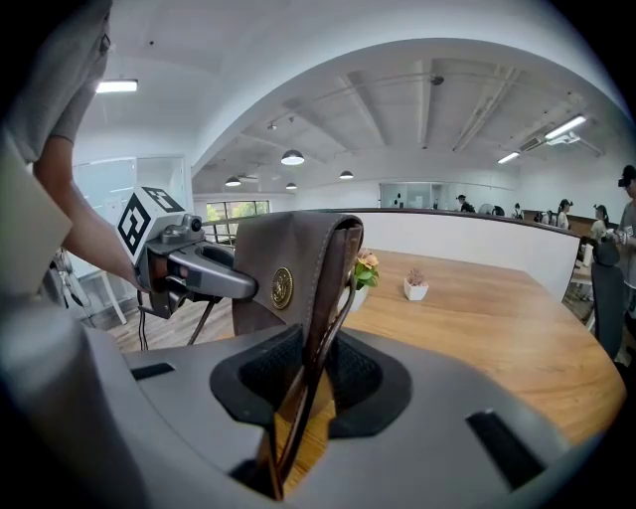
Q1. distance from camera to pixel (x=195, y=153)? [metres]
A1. Around 2.043 m.

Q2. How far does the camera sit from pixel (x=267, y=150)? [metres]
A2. Depth: 4.005 m.

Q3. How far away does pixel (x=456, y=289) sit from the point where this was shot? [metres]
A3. Somewhere near 0.385 m.

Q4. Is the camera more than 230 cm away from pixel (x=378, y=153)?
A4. Yep.

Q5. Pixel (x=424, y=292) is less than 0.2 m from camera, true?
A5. Nope.

